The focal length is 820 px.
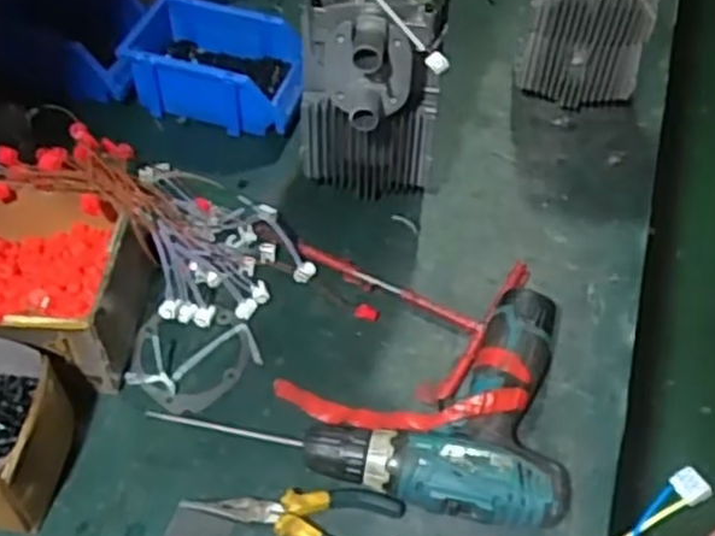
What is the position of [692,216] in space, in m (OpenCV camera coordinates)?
(0.742, -0.115, 1.818)

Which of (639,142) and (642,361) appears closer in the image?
(639,142)

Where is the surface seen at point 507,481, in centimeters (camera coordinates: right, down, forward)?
(10.6, 15.1, 58.1)

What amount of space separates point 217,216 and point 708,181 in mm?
1477

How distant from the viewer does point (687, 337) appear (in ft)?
5.232

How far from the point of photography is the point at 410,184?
31.45 inches

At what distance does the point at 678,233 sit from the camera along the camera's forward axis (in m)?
1.775

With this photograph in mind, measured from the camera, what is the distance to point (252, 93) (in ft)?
2.748

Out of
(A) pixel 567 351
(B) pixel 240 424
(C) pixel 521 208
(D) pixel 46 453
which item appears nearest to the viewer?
(D) pixel 46 453

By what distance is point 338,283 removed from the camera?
74.9 centimetres

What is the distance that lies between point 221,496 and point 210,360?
0.121m

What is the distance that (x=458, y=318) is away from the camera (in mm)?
727

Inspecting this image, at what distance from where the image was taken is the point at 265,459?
0.637 metres

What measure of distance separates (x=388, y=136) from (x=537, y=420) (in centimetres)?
28.6

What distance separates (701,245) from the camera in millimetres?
1762

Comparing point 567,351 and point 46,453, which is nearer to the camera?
point 46,453

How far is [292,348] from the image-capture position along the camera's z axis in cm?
70.7

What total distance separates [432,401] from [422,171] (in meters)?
0.226

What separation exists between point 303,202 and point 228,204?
7.2 cm

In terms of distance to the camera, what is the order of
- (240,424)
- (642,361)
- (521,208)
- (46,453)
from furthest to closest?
(642,361)
(521,208)
(240,424)
(46,453)

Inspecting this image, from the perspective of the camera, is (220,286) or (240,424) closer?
(240,424)

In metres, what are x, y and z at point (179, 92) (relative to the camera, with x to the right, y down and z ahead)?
(-0.187, -0.184, 0.865)

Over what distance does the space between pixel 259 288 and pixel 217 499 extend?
19.0 centimetres
